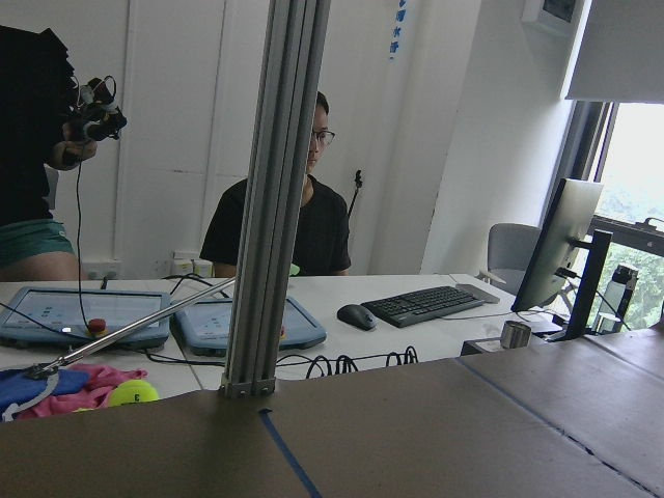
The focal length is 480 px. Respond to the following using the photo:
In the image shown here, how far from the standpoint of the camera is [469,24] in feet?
7.376

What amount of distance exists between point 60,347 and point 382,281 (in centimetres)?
97.3

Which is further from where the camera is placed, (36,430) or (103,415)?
(103,415)

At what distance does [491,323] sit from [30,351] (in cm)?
112.4

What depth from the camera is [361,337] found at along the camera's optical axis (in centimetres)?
113.2

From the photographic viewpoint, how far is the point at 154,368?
864 millimetres

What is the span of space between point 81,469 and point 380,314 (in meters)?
0.885

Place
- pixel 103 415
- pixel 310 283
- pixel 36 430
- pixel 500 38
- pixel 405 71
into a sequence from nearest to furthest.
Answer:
1. pixel 36 430
2. pixel 103 415
3. pixel 310 283
4. pixel 500 38
5. pixel 405 71

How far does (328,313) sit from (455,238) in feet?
5.063

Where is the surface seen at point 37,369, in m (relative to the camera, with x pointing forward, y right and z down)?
(0.738, -0.452, 0.181)

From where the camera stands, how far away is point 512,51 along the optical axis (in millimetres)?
2384

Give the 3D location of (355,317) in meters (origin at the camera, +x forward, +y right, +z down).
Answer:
(1.193, 0.056, 0.164)

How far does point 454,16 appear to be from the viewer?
231.1 centimetres

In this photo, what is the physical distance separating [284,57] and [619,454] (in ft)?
2.226

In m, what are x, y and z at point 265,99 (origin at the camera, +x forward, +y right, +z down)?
(0.526, -0.074, -0.166)

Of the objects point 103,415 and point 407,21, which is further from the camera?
point 407,21

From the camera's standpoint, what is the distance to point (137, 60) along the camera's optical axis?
87.06 inches

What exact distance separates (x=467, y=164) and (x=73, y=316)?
6.636 feet

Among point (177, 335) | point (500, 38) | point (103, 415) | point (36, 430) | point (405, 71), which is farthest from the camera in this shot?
point (405, 71)

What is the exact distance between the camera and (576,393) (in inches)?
32.32

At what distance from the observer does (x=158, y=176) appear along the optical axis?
240.9cm

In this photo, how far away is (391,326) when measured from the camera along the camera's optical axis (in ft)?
4.044

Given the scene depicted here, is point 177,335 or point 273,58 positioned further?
point 177,335
